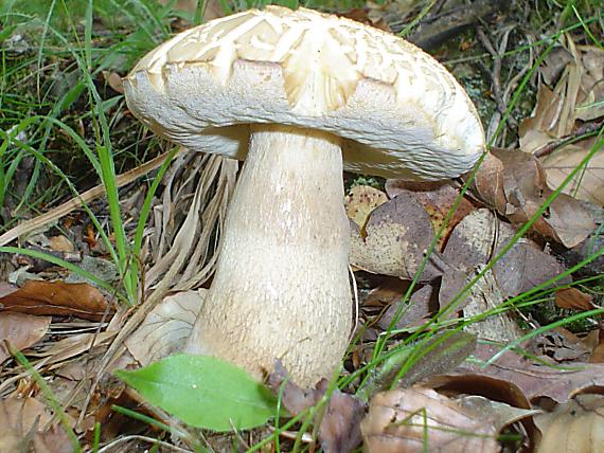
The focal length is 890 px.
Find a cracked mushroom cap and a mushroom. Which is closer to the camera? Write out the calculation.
Cracked mushroom cap: pixel (281, 76), depth: about 28.6 cm
Mushroom: pixel (299, 162), depth: about 33.8 cm
Compare the depths: 28.6 < 33.8
Closer to the camera: cracked mushroom cap
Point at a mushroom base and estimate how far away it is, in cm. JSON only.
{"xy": [283, 260], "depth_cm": 33.5}
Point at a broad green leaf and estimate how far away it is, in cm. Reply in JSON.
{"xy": [202, 393], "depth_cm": 28.8}
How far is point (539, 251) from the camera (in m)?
0.39
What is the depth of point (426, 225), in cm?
40.2
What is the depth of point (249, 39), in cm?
29.3
